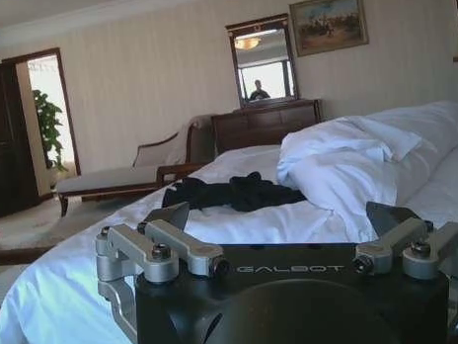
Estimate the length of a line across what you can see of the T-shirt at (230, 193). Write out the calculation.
Actual span ≈ 41.6 cm
Edges: (163, 198), (293, 189)
Span in the image = √((293 − 163)² + (198 − 189)²) = 130 px
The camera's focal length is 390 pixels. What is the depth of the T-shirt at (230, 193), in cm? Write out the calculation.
Distance from the camera = focal length × actual span ÷ span in the image = 390 × 41.6 ÷ 130 = 124.8 cm
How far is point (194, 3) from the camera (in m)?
4.648
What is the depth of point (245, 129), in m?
4.124
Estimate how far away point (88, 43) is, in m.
4.986
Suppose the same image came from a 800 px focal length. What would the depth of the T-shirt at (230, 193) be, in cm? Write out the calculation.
Distance from the camera = focal length × actual span ÷ span in the image = 800 × 41.6 ÷ 130 = 256.0 cm
